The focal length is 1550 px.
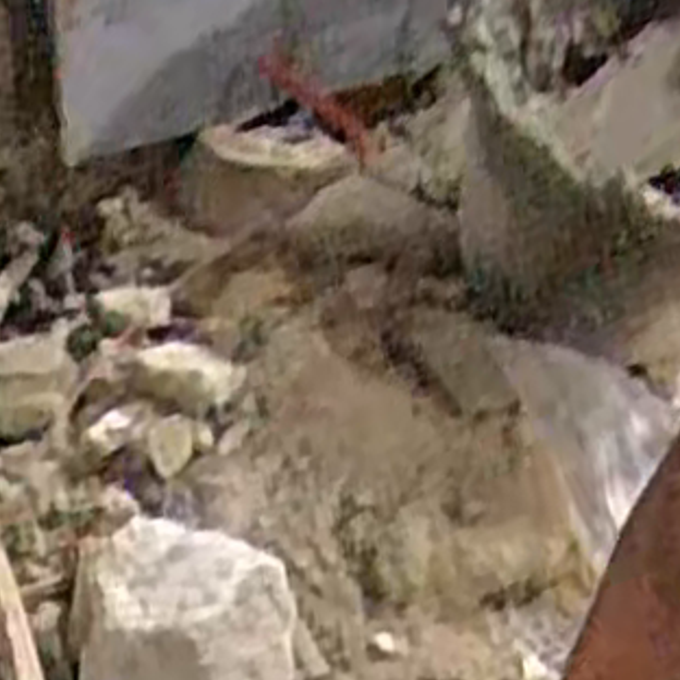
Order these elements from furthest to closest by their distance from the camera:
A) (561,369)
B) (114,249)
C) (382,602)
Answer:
(114,249) > (561,369) > (382,602)

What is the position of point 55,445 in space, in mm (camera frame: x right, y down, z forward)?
(-146, 54, 790)

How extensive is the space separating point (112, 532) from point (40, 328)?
177 mm

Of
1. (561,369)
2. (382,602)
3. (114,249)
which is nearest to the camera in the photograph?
(382,602)

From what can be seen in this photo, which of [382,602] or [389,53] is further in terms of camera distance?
[389,53]

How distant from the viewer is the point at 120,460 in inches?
30.28

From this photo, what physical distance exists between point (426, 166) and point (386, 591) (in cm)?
34.2

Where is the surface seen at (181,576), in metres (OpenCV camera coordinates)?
(-0.067, 0.100, 0.657)

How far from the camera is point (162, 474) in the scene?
76.0 centimetres

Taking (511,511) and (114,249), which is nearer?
(511,511)

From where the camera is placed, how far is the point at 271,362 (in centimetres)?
79.9

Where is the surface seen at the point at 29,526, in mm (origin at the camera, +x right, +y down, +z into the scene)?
(-154, 92, 765)

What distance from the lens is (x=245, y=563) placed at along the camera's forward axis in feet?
2.190

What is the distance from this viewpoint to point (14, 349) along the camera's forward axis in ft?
2.739

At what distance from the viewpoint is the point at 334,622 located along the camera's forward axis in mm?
728

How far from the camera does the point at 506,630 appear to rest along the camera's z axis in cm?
74.2

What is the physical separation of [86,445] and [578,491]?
248 mm

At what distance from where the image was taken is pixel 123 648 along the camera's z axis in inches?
25.99

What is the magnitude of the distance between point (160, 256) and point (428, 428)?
202 millimetres

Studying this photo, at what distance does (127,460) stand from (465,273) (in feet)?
0.696

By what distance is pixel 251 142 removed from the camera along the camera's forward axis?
0.905m

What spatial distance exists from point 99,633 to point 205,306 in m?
0.212
